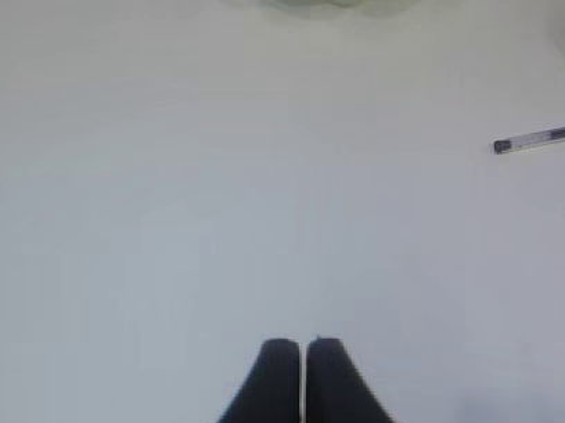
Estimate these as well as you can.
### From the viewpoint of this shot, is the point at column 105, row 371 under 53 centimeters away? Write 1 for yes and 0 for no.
1

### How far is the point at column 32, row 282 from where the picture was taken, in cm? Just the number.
38.5

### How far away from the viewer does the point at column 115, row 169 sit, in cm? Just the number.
43.6

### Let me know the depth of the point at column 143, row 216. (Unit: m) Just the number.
0.414

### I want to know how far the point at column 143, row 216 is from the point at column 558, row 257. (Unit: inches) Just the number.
9.8

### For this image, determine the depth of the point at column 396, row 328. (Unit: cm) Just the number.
37.0

